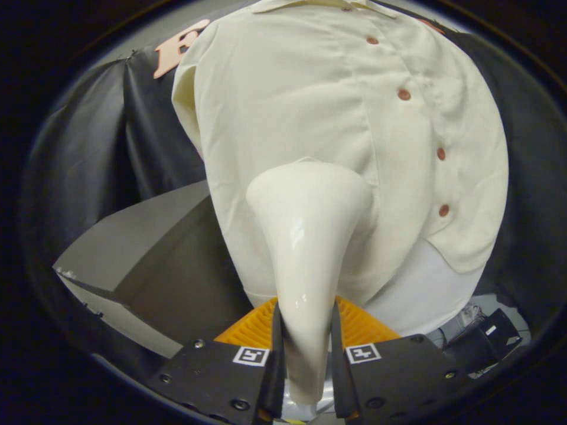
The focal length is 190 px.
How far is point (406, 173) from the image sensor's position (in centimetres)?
14.5

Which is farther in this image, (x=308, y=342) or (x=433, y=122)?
(x=433, y=122)

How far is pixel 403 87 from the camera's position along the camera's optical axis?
11.6 centimetres

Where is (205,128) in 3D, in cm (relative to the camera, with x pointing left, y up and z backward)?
(7.6, 8.9, -15.5)

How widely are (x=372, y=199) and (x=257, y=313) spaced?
0.14 metres

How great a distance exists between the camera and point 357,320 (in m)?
0.09

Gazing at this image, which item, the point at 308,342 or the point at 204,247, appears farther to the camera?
the point at 204,247

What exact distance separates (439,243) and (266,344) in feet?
0.73

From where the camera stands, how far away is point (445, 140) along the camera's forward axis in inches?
5.31

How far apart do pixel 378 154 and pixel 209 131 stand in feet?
0.51

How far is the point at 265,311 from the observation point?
0.11 metres

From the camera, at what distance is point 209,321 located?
0.14 metres

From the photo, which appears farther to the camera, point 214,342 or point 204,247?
point 204,247

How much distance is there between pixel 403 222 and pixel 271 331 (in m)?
0.15

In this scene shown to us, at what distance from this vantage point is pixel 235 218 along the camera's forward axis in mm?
171

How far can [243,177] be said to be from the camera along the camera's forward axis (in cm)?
16.6

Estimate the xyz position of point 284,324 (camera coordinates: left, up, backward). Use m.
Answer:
(0.002, -0.082, -0.104)

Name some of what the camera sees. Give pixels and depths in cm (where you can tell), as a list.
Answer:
- white under-layer (428, 289)
- glossy cream garment steamer (308, 236): 11.8 cm
- cream button-up shirt (305, 100): 13.9 cm
